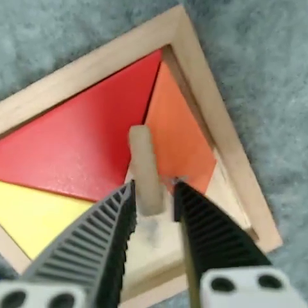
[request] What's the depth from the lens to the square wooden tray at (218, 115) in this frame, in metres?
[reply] Around 0.116 metres.
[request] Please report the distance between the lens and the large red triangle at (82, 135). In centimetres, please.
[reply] Around 11.6 centimetres.
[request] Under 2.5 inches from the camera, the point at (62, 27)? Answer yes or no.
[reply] No.
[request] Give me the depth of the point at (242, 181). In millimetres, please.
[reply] Around 128 millimetres.
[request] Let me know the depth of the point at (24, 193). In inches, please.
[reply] Around 4.9 inches.
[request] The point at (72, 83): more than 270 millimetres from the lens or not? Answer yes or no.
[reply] No.
